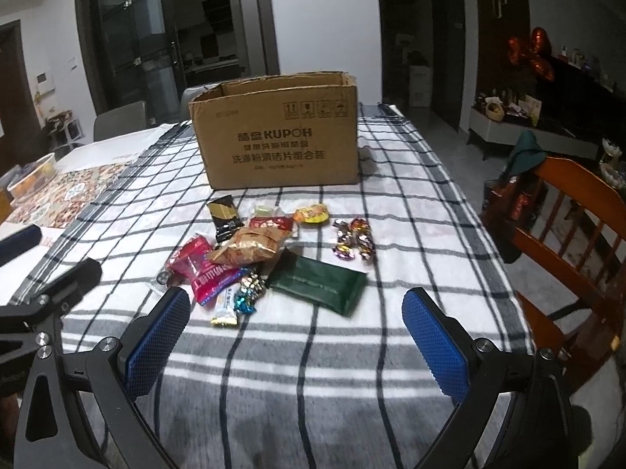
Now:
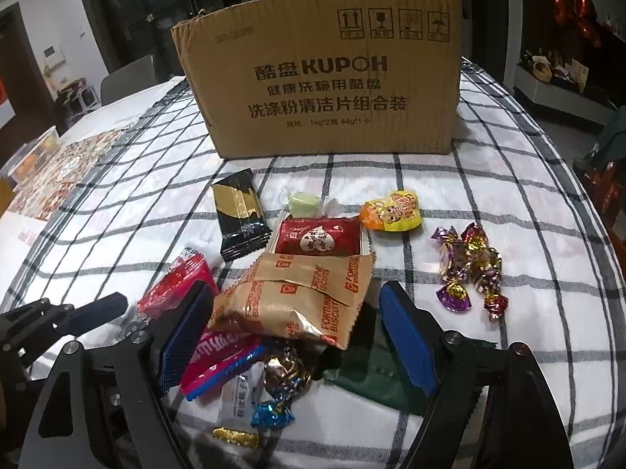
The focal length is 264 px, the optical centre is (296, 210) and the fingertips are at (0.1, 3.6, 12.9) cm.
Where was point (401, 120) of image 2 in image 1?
[321, 165]
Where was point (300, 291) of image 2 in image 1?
[259, 236]
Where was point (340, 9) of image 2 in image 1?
[285, 102]
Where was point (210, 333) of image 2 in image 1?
[213, 265]
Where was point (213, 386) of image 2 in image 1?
[212, 297]
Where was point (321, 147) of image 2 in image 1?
[275, 182]
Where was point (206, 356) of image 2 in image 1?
[211, 280]
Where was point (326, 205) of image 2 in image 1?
[275, 211]
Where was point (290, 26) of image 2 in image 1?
[258, 111]
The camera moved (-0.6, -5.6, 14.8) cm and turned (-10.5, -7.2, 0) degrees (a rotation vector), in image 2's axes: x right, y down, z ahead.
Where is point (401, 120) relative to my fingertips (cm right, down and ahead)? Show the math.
In image 1: (321, 165)
Lens distortion: too large to triangulate
Depth ≈ 20.2 cm
Right of the camera ≈ 8.9 cm
Down from the camera ≈ -7.6 cm
From the fingertips = (right, down, depth) - fingertips = (8.9, -7.6, 20.2) - (0.1, 3.6, 12.9) = (8.8, -11.2, 7.3) cm
Between the fingers? no
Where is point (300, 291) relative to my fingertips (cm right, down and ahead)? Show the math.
In image 1: (259, 236)
Lens distortion: small
Without the rotation = (259, 236) rotated by (10.5, 7.2, 0) degrees = (293, 187)
Shift in y = 187 - 291 = -104 px
Pixels from centre = 187 - 210 = -23 px
Depth = (focal length * move down - pixels from centre * move ahead) / shift = (264 * (-5.6) - (-23) * 14.8) / (-104) = (-1478.4 - (-340.4)) / (-104) = -1138 / (-104) = 10.9 cm
Right of the camera = (x - centre x) * depth / focal length = (300 - 296) * 10.9 / 264 = 0.2 cm
Down from the camera = (y - centre y) * depth / focal length = (291 - 210) * 10.9 / 264 = 3.3 cm
From the fingertips = (right, down, depth) - fingertips = (0.2, 3.3, 10.9) - (0.1, 3.6, 12.9) = (0.1, -0.3, -2.0) cm
Between the fingers? yes
